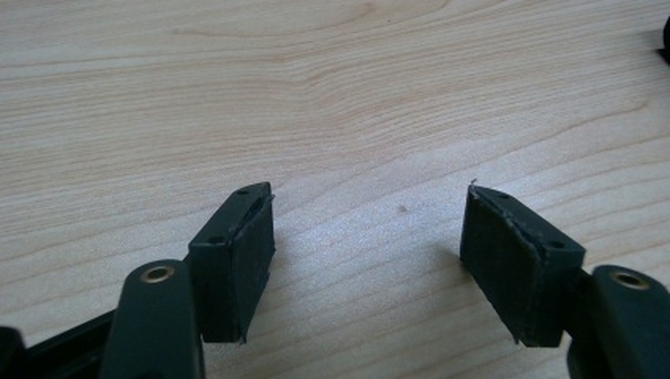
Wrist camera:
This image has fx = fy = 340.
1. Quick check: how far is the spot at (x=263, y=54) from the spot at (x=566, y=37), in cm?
around 14.8 centimeters
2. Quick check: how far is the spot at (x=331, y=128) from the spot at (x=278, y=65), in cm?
around 4.2 centimeters
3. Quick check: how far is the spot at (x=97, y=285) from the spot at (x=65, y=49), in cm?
around 11.6 centimeters
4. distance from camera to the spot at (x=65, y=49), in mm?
around 152 millimeters
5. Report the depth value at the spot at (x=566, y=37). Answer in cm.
around 16.7 centimeters
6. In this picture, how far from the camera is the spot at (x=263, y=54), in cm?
around 15.4 centimeters
